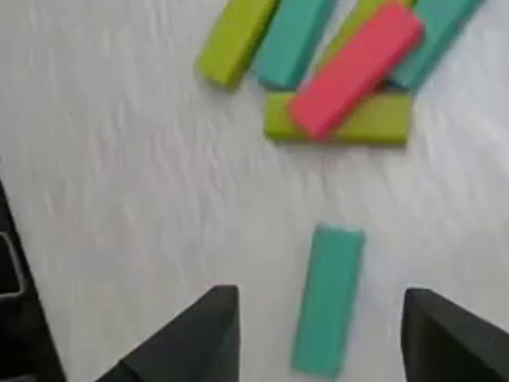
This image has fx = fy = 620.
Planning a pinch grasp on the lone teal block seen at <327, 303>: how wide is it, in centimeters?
Measured across, the lone teal block seen at <327, 303> comes to 2.6 centimeters.
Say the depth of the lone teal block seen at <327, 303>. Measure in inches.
The z-distance from the camera to the lone teal block seen at <327, 303> is 12.5 inches.
